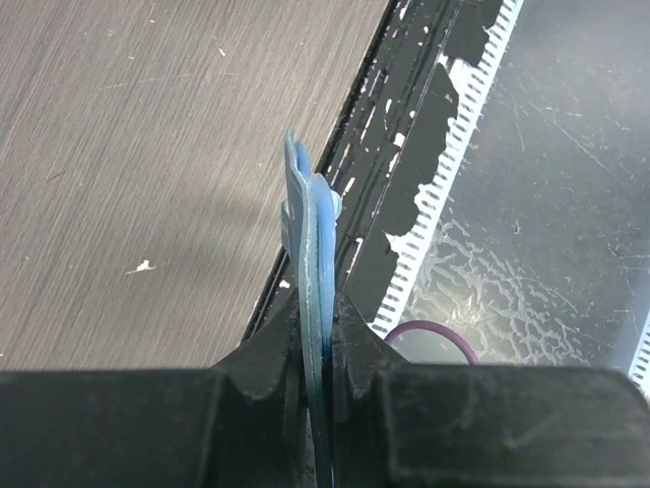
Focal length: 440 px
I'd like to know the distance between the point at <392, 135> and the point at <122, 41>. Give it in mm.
245 mm
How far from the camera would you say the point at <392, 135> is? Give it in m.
Approximately 0.423 m.
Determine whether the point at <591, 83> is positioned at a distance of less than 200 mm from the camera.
No
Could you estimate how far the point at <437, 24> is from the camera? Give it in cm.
Roughly 43.5 cm from the viewpoint.
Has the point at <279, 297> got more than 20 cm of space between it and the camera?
Yes
